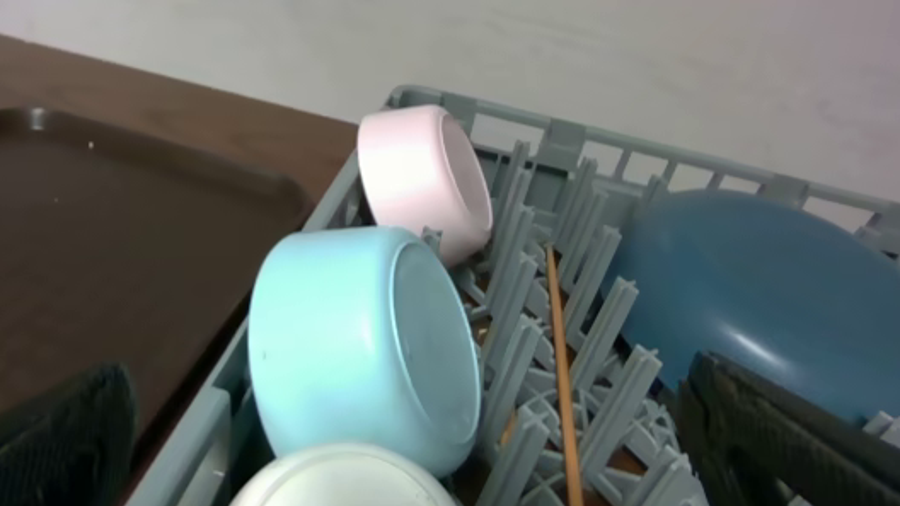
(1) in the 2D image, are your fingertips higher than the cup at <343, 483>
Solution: Yes.
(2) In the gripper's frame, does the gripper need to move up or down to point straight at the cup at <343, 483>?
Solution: In gripper coordinates, the vertical direction toward the cup at <343, 483> is down.
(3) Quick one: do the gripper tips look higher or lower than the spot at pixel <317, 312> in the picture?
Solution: The gripper tips are lower in the picture.
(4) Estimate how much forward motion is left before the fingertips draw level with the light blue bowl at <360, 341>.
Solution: The light blue bowl at <360, 341> is 7.5 centimetres ahead.
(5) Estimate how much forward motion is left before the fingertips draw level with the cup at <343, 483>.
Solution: The cup at <343, 483> is 2.3 centimetres ahead.
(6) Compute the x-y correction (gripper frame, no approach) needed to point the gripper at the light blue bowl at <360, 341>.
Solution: The alignment correction needed for the light blue bowl at <360, 341> in the gripper frame is 1.2 centimetres to the left and 4.7 centimetres down.
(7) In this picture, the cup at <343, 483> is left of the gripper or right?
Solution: Should be left.
